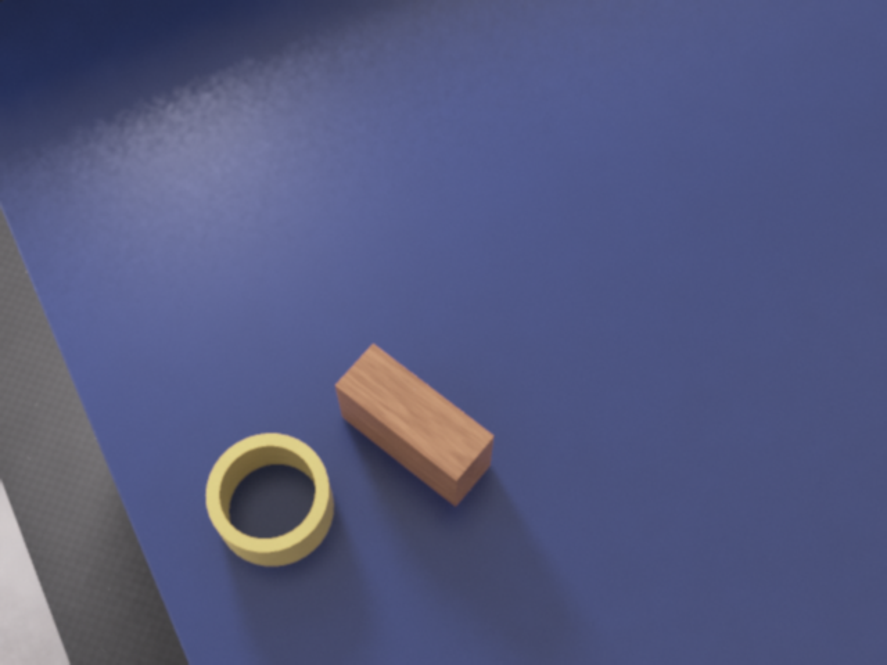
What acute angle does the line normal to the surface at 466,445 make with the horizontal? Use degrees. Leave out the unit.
90
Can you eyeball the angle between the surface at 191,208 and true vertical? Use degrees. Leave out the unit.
90
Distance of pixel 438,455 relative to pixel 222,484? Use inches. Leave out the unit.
6.9
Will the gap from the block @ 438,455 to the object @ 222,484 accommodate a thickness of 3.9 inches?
no
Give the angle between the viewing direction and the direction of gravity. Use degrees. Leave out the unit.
24
